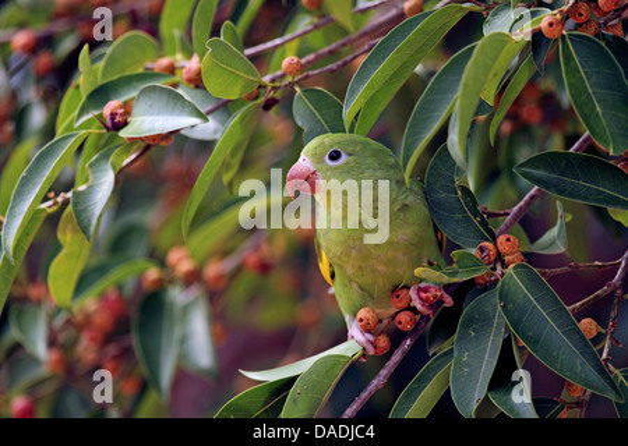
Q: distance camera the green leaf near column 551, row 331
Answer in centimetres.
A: I'd estimate 49 cm.
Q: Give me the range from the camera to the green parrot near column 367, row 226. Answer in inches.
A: 22 in or so.
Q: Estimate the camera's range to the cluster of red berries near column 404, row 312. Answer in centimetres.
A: Estimated at 55 cm.
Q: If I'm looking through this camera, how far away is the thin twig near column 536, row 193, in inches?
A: 21 in.
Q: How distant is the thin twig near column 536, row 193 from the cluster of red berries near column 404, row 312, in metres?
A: They're about 0.09 m apart.
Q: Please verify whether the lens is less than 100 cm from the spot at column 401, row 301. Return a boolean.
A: true
